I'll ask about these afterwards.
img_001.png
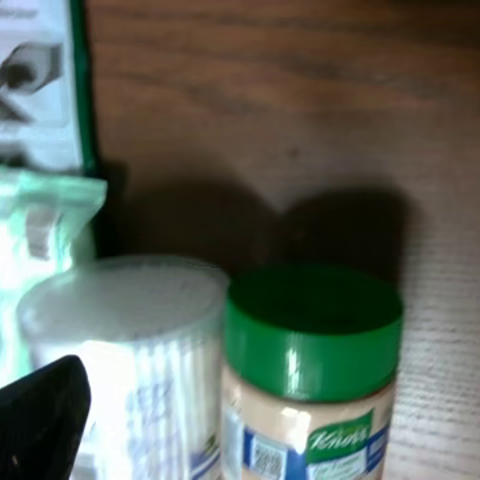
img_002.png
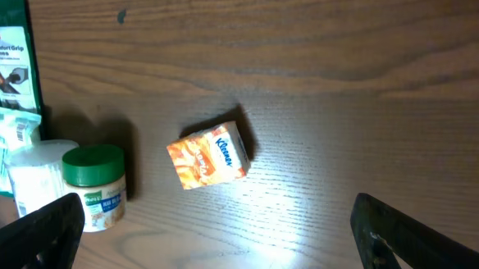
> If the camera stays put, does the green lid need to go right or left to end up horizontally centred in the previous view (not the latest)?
left
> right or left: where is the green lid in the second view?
left
